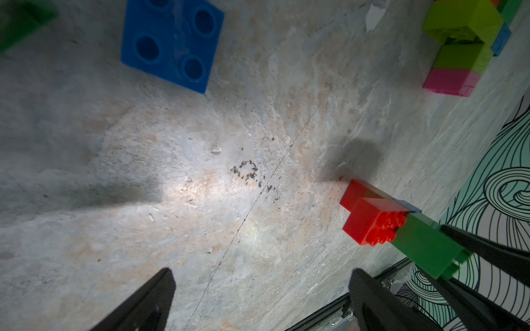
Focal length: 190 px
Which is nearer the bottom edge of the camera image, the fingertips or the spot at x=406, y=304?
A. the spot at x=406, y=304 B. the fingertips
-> A
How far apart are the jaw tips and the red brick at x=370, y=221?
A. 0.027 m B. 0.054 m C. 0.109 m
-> C
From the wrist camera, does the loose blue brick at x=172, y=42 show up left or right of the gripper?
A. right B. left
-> B
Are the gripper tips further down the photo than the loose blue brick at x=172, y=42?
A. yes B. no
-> A
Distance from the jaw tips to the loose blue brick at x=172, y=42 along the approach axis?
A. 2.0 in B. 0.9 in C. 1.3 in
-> B
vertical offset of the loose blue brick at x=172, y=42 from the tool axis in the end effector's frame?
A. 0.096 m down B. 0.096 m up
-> B
